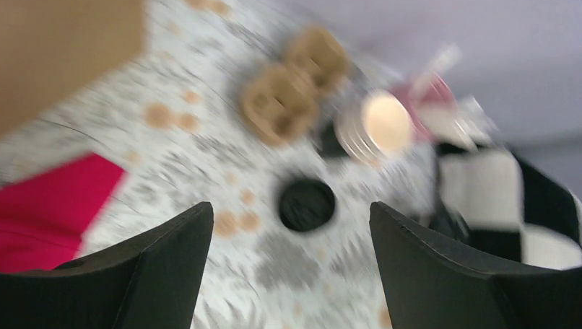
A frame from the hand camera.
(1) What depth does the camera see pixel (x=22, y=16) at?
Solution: It's about 24.7 centimetres away.
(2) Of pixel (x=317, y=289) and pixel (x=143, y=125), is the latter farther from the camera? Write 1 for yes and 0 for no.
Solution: 0
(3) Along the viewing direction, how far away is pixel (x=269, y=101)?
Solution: 48.7 centimetres from the camera.
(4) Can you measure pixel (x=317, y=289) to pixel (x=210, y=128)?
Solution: It's about 31.8 centimetres.
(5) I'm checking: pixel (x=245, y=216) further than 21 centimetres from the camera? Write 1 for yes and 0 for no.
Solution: 1
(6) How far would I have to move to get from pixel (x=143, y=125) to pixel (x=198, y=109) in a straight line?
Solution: Approximately 8.1 centimetres.
